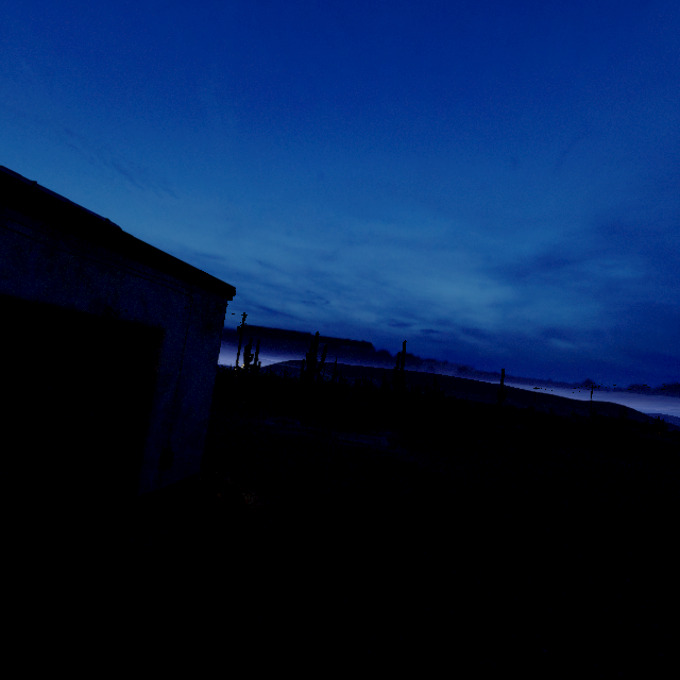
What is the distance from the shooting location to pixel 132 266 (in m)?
4.35

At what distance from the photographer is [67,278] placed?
3605mm

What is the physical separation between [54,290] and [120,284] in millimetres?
767

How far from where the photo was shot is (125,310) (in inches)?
170

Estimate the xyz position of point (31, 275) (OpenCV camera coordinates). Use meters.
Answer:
(-2.98, -0.62, 3.29)

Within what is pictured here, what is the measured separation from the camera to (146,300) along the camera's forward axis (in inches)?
181

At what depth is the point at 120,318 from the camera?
4258 millimetres

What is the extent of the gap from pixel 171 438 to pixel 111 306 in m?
2.28

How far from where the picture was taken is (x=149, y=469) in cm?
494

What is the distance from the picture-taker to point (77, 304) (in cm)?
373

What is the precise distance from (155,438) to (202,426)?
3.48 ft

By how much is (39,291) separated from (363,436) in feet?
62.0

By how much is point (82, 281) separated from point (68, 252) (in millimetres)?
328

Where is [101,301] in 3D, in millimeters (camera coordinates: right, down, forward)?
(-2802, -456, 3994)

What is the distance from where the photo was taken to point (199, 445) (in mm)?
5984

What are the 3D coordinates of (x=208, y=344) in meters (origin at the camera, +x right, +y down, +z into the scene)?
(-2.31, 0.08, 5.97)

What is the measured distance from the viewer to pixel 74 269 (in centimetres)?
367

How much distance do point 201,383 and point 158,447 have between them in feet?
4.00
